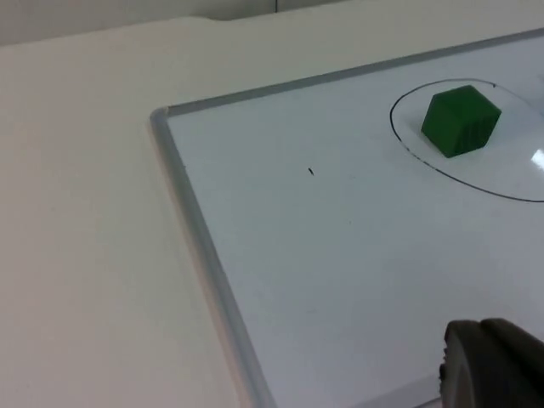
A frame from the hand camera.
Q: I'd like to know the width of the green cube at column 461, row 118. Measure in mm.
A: 76mm.
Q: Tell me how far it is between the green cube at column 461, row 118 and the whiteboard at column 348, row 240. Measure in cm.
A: 17.1cm.
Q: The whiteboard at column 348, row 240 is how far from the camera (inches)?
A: 18.9in.
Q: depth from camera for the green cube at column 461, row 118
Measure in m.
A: 0.520m.
